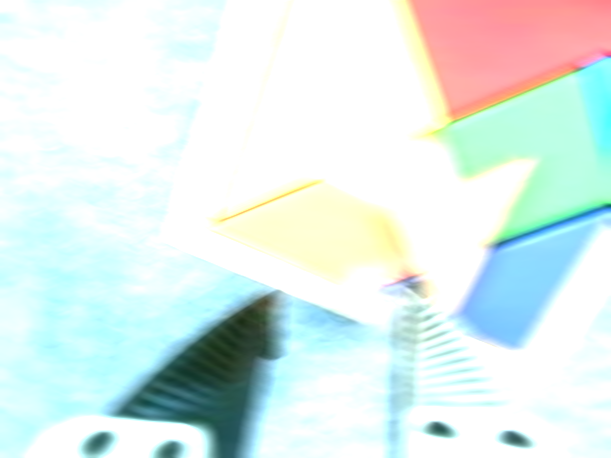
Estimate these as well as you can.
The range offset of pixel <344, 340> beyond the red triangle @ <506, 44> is 0.040 meters.
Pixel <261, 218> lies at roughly 0.133 meters from the camera.
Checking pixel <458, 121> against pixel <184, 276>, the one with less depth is pixel <458, 121>.
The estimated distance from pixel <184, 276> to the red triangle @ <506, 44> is 0.116 meters.
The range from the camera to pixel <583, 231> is 0.116 meters.
